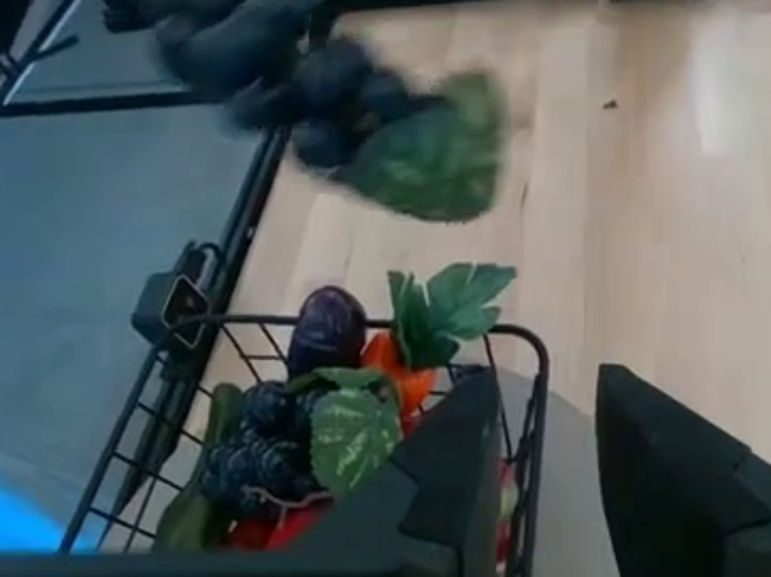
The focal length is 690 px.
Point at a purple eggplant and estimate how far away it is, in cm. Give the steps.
Location: (331, 328)
Edges: (292, 334), (365, 334)
Span in the image = 365 - 292 = 73 px
Real span: about 3.5 cm
Distance = focal length * real span / span in the image = 690 * 3.5 / 73 = 33.1 cm
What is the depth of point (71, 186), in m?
2.050
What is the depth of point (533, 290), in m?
0.514
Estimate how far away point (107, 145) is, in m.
2.139
